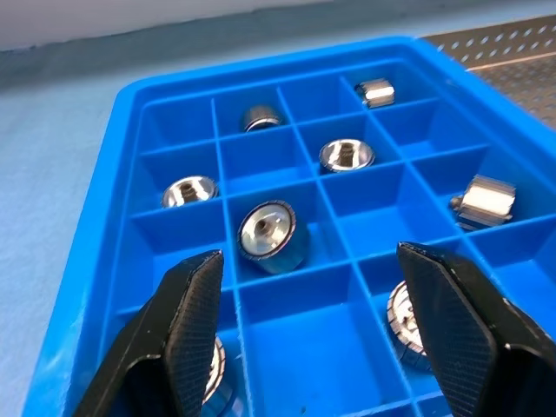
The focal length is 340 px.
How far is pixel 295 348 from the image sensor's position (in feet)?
0.51

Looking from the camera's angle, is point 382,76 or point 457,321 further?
point 382,76

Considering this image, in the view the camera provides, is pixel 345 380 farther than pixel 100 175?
No

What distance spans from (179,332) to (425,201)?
6.03 inches

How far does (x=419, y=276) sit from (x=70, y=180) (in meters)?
0.28

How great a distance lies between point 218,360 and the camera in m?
0.14

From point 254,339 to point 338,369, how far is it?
4.0 centimetres

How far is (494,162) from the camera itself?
0.634ft

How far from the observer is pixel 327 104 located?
277 mm

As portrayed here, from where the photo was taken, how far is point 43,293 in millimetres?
204

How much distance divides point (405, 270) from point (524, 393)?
0.144ft

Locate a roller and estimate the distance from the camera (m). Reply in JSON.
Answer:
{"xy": [270, 236], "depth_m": 0.179}

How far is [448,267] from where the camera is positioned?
0.08 meters

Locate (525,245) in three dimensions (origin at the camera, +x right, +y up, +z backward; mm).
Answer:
(122, -17, -167)

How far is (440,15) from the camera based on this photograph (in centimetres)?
42.3

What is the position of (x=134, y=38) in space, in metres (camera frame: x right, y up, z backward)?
(-0.207, 0.250, -0.488)

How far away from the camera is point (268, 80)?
0.26m

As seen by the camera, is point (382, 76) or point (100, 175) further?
point (382, 76)
